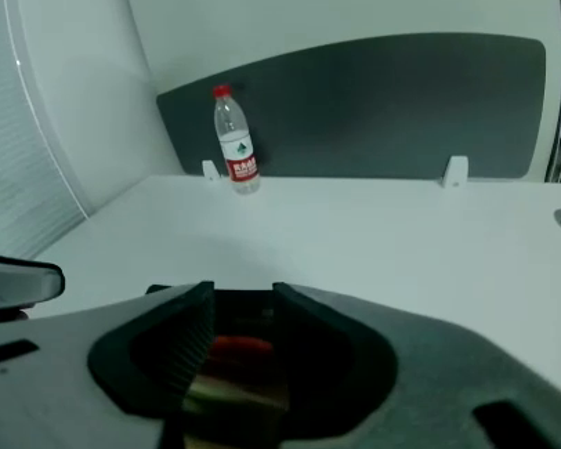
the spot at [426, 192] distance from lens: 34cm
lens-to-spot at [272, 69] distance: 29cm
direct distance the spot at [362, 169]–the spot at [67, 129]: 78cm
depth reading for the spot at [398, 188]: 36cm
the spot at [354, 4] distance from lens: 29cm
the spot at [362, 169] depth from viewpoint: 38cm
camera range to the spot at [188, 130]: 44cm
